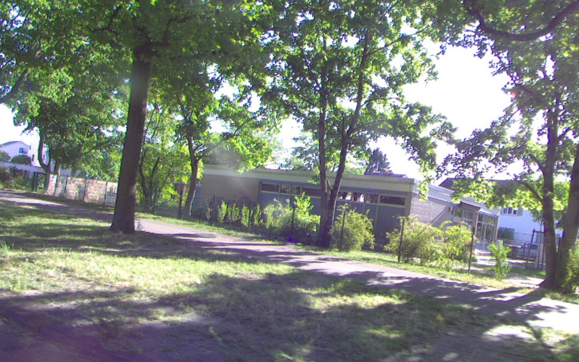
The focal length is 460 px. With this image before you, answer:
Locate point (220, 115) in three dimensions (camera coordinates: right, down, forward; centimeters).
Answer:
(-356, -325, 2469)

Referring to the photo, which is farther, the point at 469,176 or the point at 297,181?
the point at 297,181

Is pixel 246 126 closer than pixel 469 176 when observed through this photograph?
No

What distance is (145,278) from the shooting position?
25.1 ft

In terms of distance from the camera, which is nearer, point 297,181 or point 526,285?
point 526,285

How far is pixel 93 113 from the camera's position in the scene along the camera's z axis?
3316 cm

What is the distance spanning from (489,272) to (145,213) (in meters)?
18.6

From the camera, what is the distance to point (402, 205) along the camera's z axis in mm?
26776

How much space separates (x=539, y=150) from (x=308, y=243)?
9.61 metres

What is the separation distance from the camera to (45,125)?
30641 mm

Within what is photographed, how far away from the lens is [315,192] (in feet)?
90.1

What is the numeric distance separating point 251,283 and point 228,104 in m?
19.7

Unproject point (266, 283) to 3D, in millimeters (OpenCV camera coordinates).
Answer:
(-441, 1925, 8848)

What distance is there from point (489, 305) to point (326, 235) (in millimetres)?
9842

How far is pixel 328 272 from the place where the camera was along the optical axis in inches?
455

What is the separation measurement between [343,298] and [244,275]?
94.7 inches

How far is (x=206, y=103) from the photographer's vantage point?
76.3 ft

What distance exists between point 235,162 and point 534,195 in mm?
14936

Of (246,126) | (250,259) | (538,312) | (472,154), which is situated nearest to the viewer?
(538,312)

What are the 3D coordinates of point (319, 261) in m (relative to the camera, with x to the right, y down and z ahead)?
(0.90, 2.32, 13.50)

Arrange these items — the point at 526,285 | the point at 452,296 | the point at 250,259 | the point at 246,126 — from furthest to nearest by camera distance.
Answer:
1. the point at 246,126
2. the point at 526,285
3. the point at 250,259
4. the point at 452,296

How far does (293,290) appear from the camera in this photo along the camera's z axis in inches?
329

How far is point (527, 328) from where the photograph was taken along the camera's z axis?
23.6 ft
